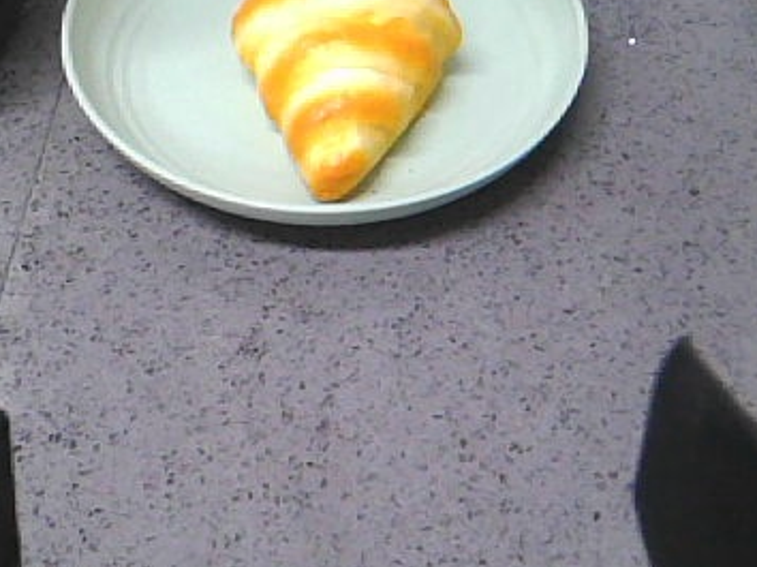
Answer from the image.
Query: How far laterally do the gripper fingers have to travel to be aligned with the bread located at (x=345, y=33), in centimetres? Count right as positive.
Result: 1.1
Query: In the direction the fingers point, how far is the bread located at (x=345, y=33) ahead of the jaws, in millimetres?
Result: 263
